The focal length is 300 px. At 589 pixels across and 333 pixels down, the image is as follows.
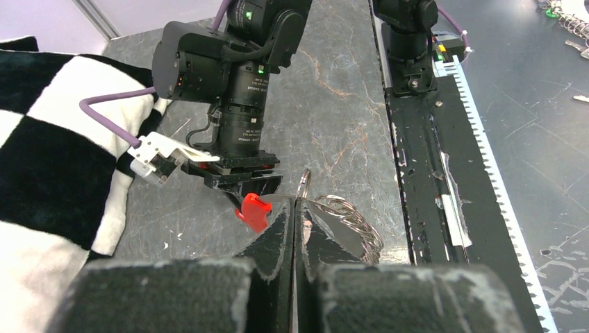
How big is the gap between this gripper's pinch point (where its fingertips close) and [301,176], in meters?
0.316

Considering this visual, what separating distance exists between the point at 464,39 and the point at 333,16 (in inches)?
10.88

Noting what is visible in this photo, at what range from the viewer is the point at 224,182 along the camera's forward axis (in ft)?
1.033

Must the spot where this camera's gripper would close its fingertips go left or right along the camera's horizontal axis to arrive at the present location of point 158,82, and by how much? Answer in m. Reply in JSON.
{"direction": "left", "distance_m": 0.131}

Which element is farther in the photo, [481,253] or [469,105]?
[469,105]

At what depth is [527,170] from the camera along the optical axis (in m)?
0.393

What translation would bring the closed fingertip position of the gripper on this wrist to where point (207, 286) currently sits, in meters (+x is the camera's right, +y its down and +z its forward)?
(-0.008, -0.006, -0.117)

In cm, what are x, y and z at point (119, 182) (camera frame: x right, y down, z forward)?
(-30.4, 2.5, 50.5)

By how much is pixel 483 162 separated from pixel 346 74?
27.9cm

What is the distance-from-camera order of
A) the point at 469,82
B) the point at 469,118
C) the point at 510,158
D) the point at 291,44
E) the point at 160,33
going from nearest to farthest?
the point at 291,44 → the point at 510,158 → the point at 469,118 → the point at 469,82 → the point at 160,33

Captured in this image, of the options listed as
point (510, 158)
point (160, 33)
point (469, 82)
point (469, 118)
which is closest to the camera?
point (510, 158)

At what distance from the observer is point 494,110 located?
17.73 inches

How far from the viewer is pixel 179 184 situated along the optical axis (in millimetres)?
510

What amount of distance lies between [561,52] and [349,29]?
1.192 ft

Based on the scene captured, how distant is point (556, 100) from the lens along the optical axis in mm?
436

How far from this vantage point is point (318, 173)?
462 millimetres

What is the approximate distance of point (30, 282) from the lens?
34.8 centimetres

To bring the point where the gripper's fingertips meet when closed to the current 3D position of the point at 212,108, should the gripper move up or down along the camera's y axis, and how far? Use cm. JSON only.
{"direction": "up", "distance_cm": 8.3}

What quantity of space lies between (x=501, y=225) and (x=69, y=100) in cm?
63.0

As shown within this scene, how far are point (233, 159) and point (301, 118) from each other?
23.4 cm

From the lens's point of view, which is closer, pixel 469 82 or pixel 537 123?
pixel 537 123

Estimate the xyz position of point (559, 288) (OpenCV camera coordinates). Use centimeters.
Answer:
(28.0, 13.0, 32.0)

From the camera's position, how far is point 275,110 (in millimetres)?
551

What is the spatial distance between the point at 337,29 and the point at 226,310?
2.242 feet

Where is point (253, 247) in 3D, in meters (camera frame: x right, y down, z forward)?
(-0.013, 0.024, 0.089)

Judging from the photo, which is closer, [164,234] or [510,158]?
[510,158]

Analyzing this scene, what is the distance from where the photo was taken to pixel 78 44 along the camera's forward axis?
2.520ft
